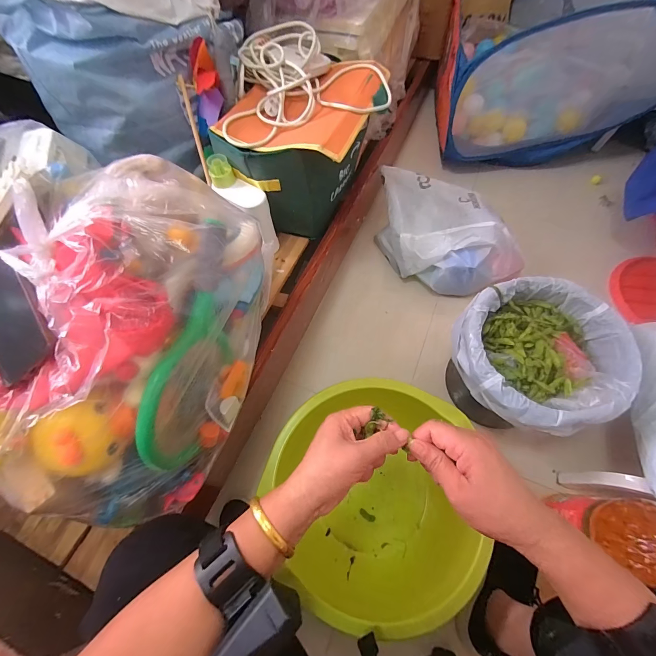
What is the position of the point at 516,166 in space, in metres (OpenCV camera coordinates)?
(0.722, -0.616, 1.204)

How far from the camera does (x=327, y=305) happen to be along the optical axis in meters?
0.934

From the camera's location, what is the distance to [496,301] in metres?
0.619

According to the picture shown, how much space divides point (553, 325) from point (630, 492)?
323 mm

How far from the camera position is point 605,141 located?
114.6 cm

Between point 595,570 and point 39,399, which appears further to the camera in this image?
point 39,399

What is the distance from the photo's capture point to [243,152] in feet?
2.031

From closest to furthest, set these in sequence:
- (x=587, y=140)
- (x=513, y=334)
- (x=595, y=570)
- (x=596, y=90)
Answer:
(x=595, y=570), (x=513, y=334), (x=596, y=90), (x=587, y=140)

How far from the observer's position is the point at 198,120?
0.692 m

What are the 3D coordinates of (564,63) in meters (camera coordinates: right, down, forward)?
(0.755, -0.843, 1.006)

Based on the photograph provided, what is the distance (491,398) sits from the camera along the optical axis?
54.4 centimetres

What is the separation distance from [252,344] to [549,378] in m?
0.543

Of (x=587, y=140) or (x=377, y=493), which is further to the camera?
(x=587, y=140)

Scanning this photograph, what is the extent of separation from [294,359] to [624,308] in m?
0.951

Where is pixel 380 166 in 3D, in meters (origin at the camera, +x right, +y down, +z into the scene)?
(0.164, -0.498, 0.974)

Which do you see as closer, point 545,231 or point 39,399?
point 39,399

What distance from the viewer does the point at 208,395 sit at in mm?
491

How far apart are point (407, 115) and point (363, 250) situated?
0.588 metres

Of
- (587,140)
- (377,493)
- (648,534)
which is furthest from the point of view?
(587,140)

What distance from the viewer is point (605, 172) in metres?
1.100

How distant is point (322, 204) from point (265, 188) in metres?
0.146

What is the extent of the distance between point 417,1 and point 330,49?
568 millimetres

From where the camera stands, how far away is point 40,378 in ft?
1.117
